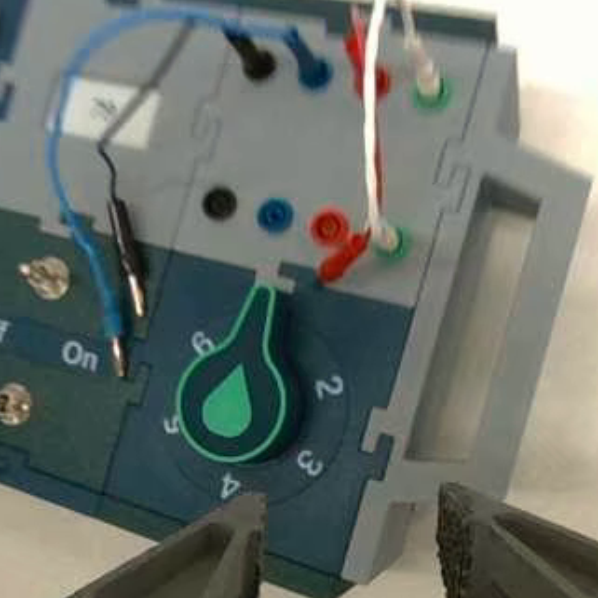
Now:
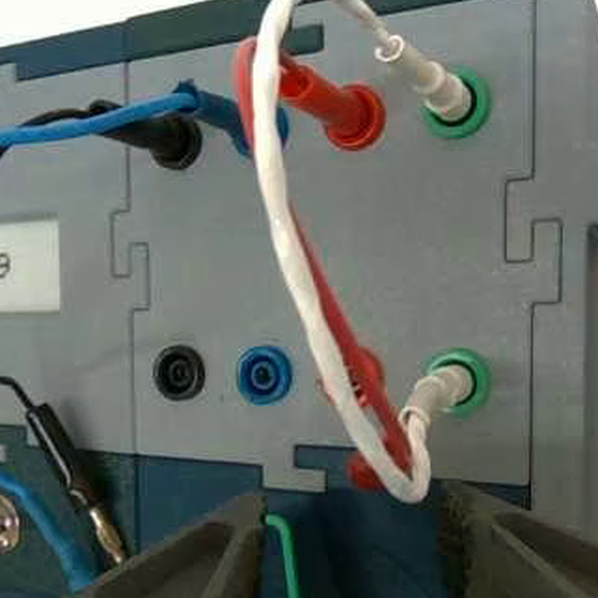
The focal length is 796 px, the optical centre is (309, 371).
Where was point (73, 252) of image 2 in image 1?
[166, 114]
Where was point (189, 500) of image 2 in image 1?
[200, 284]
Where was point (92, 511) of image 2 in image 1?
[131, 277]
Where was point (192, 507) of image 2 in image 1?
[202, 288]
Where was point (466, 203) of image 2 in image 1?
[422, 146]
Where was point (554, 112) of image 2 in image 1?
[482, 110]
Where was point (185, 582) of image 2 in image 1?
on the gripper
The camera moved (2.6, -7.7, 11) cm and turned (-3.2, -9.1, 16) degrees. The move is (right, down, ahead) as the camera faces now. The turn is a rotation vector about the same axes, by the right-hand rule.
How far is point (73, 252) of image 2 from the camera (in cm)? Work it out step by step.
Same point in image 1: (166, 114)
Lens distortion: small
Without the rotation = (166, 114) rotated by (3.2, 9.1, -16) degrees = (220, 103)
Shift in y = 103 - 252 = -149 px
Pixels from centre = 103 - 371 = -268 px
Depth = (focal length * move down - pixels from centre * move ahead) / shift = (796 * (-7.7) - (-268) * 11) / (-149) = (-6129.2 - (-2948)) / (-149) = -3181.2 / (-149) = 21.4 cm
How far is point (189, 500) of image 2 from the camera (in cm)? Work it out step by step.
Same point in image 1: (200, 284)
Lens distortion: small
Without the rotation = (200, 284) rotated by (3.2, 9.1, -16) degrees = (299, 256)
Shift in y = 256 - 500 = -244 px
Pixels from centre = 256 - 371 = -115 px
Depth = (focal length * move down - pixels from centre * move ahead) / shift = (796 * (-7.7) - (-115) * 11) / (-244) = (-6129.2 - (-1265)) / (-244) = -4864.2 / (-244) = 19.9 cm
